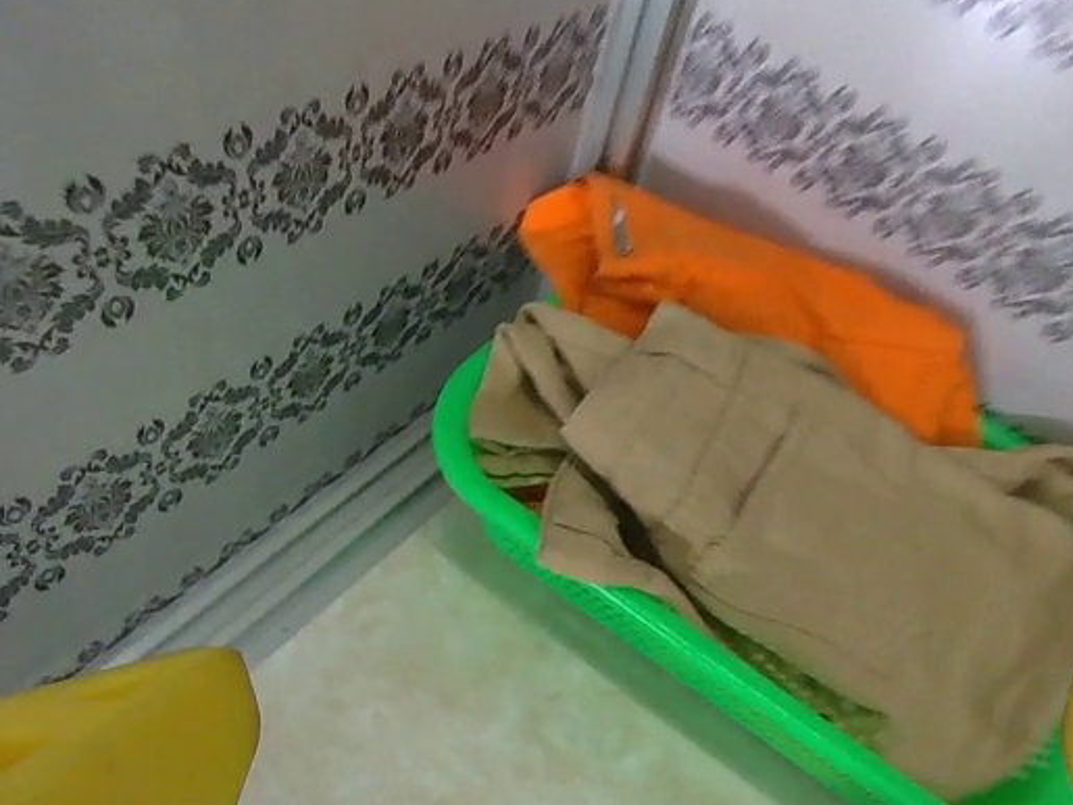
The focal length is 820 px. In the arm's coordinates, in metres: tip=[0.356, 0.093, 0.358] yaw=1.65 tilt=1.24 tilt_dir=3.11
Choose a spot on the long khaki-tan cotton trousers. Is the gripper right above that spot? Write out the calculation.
Long khaki-tan cotton trousers: pixel (834, 534)
Where the gripper would land: below the image
Error right in the image ≈ 0.175 m
Error up in the image ≈ 0.211 m
Image right, in the arm's axes = (cos(yaw), sin(yaw)) = (cos(1.65), sin(1.65)) = (-0.079, 0.997)
Image up, in the arm's axes = (-sin(yaw), cos(yaw)) = (-0.997, -0.079)
Move = error right × image right + error up × image up = 0.175 × (-0.079, 0.997) + 0.211 × (-0.997, -0.079) = (-0.224, 0.158) m
Target = tip + move = (0.356, 0.093) + (-0.224, 0.158) = (0.132, 0.251) m
Distance to move = √((-0.224)² + 0.158²) = 0.274 m
Lined up (within 0.02 m)? 0.274 ≥ 0.02, so no
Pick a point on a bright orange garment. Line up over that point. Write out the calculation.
Bright orange garment: pixel (771, 295)
Where the gripper would land: below the image
Error right in the image ≈ 0.135 m
Error up in the image ≈ 0.350 m
Image right, in the arm's axes = (cos(yaw), sin(yaw)) = (cos(1.65), sin(1.65)) = (-0.079, 0.997)
Image up, in the arm's axes = (-sin(yaw), cos(yaw)) = (-0.997, -0.079)
Move = error right × image right + error up × image up = 0.135 × (-0.079, 0.997) + 0.350 × (-0.997, -0.079) = (-0.360, 0.107) m
Target = tip + move = (0.356, 0.093) + (-0.360, 0.107) = (-0.004, 0.200) m
Distance to move = √((-0.360)² + 0.107²) = 0.376 m
Lined up to begin with (within 0.02 m)? 0.376 ≥ 0.02, so no
